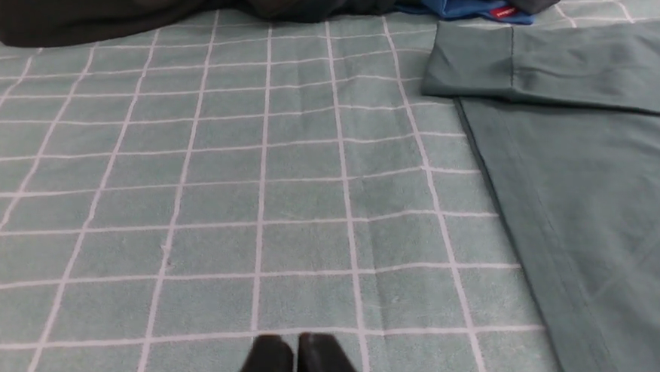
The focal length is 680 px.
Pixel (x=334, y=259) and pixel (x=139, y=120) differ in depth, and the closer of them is pixel (x=334, y=259).
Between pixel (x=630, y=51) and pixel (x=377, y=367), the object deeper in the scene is pixel (x=630, y=51).
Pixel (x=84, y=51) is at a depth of 0.551 metres.
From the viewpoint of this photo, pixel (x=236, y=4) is 0.612 metres away.
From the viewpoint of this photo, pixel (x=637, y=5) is 0.590 metres away.
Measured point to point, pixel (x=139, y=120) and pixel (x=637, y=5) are 0.417 metres apart.
